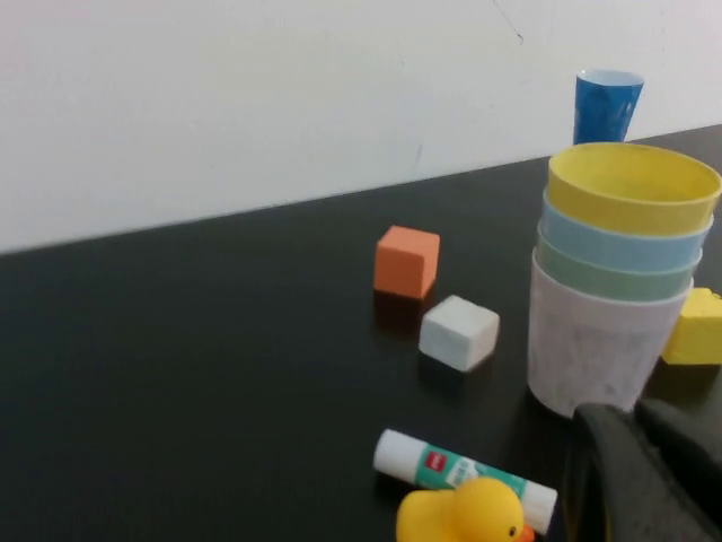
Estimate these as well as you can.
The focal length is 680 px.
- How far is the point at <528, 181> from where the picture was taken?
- 72.6 centimeters
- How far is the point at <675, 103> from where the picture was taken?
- 87.8 centimeters
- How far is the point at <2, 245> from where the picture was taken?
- 53.1 centimeters
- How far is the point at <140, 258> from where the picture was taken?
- 53.1 centimeters
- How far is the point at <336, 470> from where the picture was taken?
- 33.4 centimeters
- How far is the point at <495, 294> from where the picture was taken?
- 50.0 centimeters
